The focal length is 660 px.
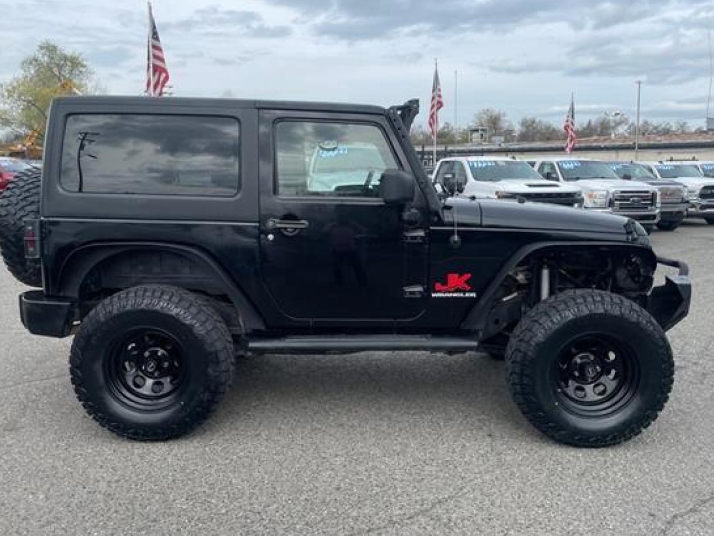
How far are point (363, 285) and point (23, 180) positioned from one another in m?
2.30

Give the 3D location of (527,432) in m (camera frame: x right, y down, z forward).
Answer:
(1.05, 1.02, 4.07)

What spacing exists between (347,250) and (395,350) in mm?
667

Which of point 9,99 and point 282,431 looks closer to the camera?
point 282,431

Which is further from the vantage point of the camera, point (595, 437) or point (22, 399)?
point (22, 399)

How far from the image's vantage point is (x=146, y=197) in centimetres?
390

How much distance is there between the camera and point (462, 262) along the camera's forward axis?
399cm

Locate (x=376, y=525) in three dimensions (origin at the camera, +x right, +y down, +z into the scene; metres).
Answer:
(0.09, 1.18, 3.02)

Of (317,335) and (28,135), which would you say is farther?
(28,135)

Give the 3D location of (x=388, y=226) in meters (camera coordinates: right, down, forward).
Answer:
(0.18, -0.25, 3.92)

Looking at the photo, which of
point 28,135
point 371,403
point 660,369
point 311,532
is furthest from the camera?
point 28,135

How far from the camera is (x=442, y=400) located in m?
4.62

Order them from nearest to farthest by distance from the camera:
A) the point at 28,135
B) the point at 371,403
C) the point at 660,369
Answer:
the point at 660,369 → the point at 371,403 → the point at 28,135

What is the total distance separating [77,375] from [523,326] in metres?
2.63

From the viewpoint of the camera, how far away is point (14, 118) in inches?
2488

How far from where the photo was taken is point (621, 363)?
3.94 meters

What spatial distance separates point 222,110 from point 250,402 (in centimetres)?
197

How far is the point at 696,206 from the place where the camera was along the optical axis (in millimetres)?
17343

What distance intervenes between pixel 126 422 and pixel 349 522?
62.8 inches

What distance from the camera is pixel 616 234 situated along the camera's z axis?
401cm

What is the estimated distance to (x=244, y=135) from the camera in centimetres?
393

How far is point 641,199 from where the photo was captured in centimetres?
1440

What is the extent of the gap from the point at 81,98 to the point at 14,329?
3.64 m
